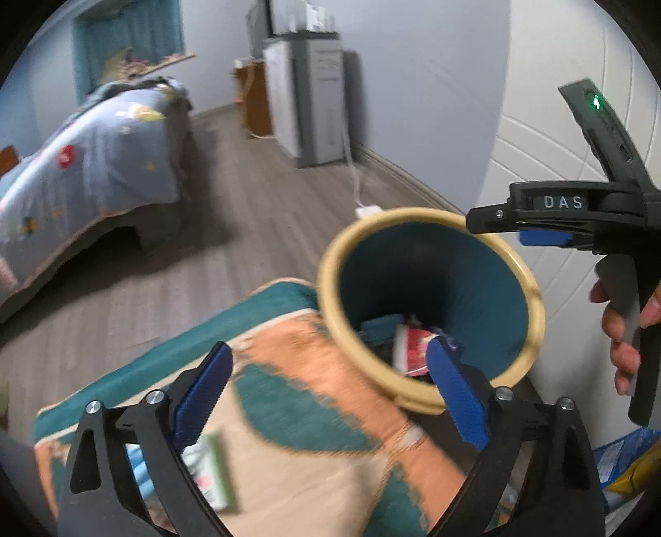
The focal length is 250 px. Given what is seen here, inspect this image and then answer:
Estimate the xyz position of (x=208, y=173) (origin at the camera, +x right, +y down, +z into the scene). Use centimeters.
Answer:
(-60.3, -48.6, 108.0)

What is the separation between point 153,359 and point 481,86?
2.564 feet

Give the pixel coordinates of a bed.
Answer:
(83, 164)

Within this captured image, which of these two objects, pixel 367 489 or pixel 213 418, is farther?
pixel 213 418

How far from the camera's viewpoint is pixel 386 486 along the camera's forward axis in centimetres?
14.0

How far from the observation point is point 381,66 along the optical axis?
658 mm

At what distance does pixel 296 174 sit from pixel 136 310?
0.777 m

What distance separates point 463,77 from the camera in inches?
16.84

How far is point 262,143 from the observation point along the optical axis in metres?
1.313

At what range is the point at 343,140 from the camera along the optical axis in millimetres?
1008

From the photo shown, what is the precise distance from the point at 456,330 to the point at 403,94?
0.718 meters

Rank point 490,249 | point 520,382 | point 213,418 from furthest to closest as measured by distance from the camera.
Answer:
point 520,382, point 490,249, point 213,418

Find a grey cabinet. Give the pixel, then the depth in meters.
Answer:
(313,107), 0.852 meters

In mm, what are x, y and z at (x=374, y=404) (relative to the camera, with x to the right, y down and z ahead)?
(36, 111, 192)

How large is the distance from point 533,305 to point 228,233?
774 millimetres

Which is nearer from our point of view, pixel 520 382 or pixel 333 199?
pixel 520 382

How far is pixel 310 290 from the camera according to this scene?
1.017 ft

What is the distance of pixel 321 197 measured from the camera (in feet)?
2.803

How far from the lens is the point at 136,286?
1.989 feet
